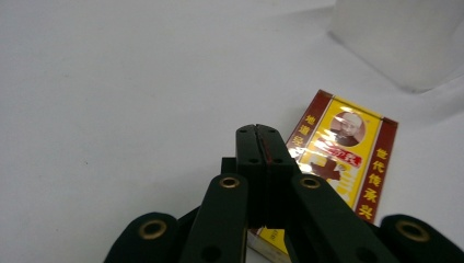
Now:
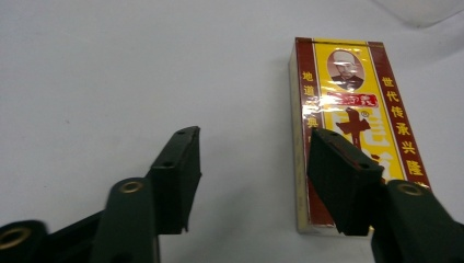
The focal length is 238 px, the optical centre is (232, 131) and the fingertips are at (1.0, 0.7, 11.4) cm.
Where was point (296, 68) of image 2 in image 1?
[305, 111]
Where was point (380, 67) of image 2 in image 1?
[382, 140]
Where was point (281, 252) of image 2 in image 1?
out of view
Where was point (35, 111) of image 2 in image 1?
[55, 150]
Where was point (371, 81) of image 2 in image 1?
[365, 146]
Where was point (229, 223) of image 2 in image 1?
out of view
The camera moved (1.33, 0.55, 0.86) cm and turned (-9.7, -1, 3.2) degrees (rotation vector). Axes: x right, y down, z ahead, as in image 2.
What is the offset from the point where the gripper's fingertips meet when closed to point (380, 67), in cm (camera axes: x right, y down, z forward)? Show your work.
Match in image 1: (382, 140)
Lens distortion: too large to triangulate
Depth by eye ≈ 15.0 cm
Right of the camera = (x - centre x) * depth / focal length = (380 - 232) * 15.0 / 238 = 9.3 cm
Down from the camera = (y - centre y) * depth / focal length = (67 - 131) * 15.0 / 238 = -4.0 cm
From the fingertips = (right, down, depth) - fingertips = (9.3, -4.0, 15.0) - (1.0, 0.7, 11.4) = (8.3, -4.7, 3.6) cm
Between the fingers? no
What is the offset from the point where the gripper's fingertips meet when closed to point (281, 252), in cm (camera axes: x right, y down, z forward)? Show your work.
Match in image 1: out of view, so can't triangulate
Depth by eye ≈ 12.0 cm
Right of the camera = (x - centre x) * depth / focal length = (281 - 232) * 12.0 / 238 = 2.5 cm
Down from the camera = (y - centre y) * depth / focal length = (252 - 131) * 12.0 / 238 = 6.1 cm
From the fingertips = (right, down, depth) - fingertips = (2.5, 6.1, 12.0) - (1.0, 0.7, 11.4) = (1.5, 5.4, 0.6) cm
Between the fingers? no
